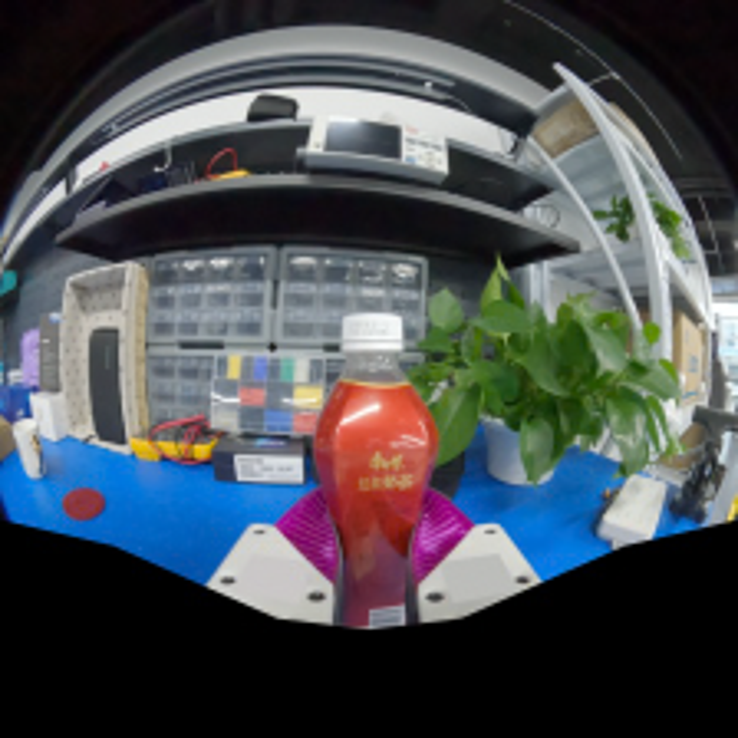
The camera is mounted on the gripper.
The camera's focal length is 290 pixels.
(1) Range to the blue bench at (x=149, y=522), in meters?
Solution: 0.219m
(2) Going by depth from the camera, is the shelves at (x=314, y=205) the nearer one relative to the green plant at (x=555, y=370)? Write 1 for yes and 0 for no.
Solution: 0
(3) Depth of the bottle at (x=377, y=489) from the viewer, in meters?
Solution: 0.096m
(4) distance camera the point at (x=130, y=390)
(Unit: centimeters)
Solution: 37.9cm
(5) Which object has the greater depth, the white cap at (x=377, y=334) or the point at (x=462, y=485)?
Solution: The point at (x=462, y=485)
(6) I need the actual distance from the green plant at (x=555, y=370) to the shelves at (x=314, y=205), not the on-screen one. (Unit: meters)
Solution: 0.432m
